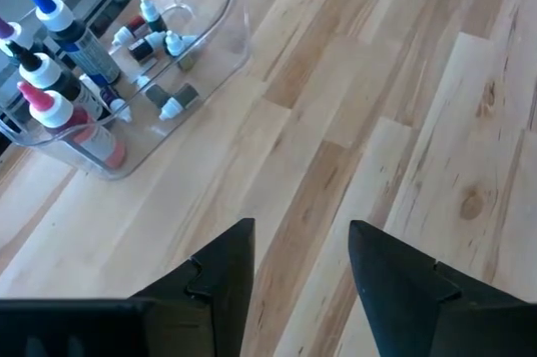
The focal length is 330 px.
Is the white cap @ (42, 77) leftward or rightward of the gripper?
My answer: left.

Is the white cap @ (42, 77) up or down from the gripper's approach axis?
Move the gripper up.

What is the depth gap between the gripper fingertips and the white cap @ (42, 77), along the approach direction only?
19.0 cm from the fingertips.

